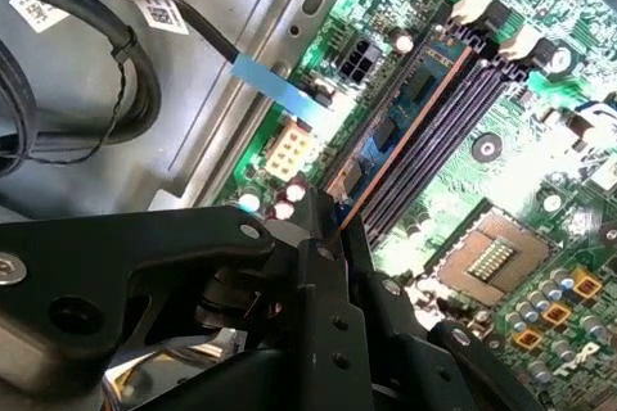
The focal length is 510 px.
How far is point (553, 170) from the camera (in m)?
0.21
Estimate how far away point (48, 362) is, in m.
0.06
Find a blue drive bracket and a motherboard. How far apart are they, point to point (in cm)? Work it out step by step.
Blue drive bracket: pixel (251, 72), depth ≈ 16.6 cm
Motherboard: pixel (517, 85), depth ≈ 18.8 cm
Difference across the image ≈ 9.6 cm
Depth difference = 18.8 - 16.6 = 2.2 cm
Distance = √(difference across the image² + depth difference²) = √(9.6² + 2.2²) = 9.8 cm
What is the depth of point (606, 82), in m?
0.19
